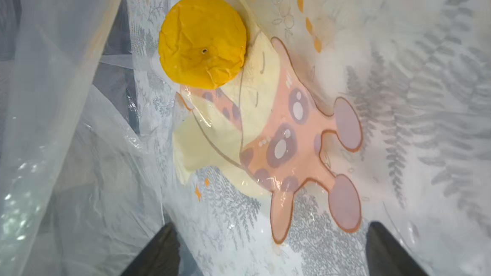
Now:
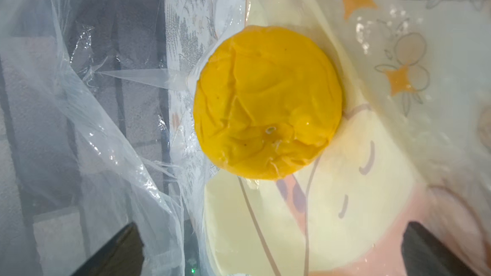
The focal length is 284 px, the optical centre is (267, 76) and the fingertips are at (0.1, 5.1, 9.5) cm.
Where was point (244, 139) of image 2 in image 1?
[189, 56]
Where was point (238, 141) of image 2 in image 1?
[185, 56]
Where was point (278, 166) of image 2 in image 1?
[211, 74]
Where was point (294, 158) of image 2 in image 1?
[220, 68]
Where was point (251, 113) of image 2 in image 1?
[191, 40]
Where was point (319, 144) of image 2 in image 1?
[234, 60]
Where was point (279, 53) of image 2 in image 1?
[205, 6]
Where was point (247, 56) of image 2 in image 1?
[186, 9]
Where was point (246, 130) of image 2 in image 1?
[190, 50]
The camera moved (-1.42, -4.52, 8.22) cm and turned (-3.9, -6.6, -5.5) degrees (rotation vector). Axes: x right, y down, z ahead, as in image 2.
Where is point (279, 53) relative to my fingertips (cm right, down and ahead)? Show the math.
In image 1: (205, 6)
Lens distortion: small, but non-square pixels can throw off triangulation
Depth ≈ 12.3 cm
Right of the camera = (x − centre x) × depth ÷ focal length = (279 − 267) × 12.3 ÷ 284 = 0.5 cm
Down from the camera = (y − centre y) × depth ÷ focal length = (53 − 76) × 12.3 ÷ 284 = -1.0 cm
From the fingertips = (right, down, depth) − fingertips = (0.5, -1.0, 12.3) − (0.1, 5.1, 9.5) = (0.4, -6.1, 2.8) cm
Between the fingers? no
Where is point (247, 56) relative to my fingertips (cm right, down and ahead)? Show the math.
In image 1: (186, 9)
Lens distortion: small, but non-square pixels can throw off triangulation
Depth ≈ 12.3 cm
Right of the camera = (x − centre x) × depth ÷ focal length = (247 − 267) × 12.3 ÷ 284 = -0.9 cm
Down from the camera = (y − centre y) × depth ÷ focal length = (56 − 76) × 12.3 ÷ 284 = -0.9 cm
From the fingertips = (right, down, depth) − fingertips = (-0.9, -0.9, 12.3) − (0.1, 5.1, 9.5) = (-1.0, -6.0, 2.8) cm
Between the fingers? no
